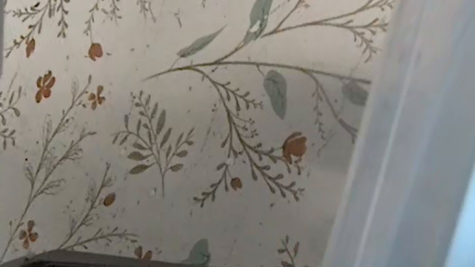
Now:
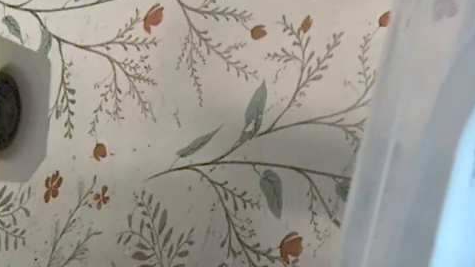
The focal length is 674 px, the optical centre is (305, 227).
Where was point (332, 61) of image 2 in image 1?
out of view
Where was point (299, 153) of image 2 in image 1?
[305, 54]
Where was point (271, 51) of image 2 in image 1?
out of view
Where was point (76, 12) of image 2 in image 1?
out of view
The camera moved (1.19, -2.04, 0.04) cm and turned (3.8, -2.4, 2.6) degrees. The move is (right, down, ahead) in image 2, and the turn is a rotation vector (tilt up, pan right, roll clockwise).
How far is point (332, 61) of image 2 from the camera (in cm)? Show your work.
Match in image 1: out of view, so can't triangulate
Depth ≈ 29.2 cm
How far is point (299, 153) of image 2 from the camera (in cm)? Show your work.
Match in image 1: (305, 54)
Lens distortion: small, but non-square pixels can throw off triangulation
Depth ≈ 29.0 cm
